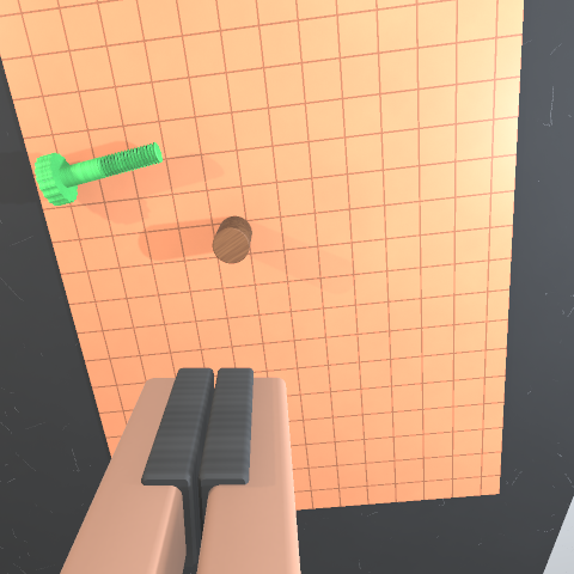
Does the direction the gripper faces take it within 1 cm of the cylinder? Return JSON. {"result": false}
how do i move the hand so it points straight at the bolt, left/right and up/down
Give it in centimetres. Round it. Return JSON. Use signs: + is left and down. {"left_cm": 14, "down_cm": -1}
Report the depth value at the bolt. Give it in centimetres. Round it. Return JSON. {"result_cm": 38}
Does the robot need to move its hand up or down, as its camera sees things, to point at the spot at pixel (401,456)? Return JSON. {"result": "down"}
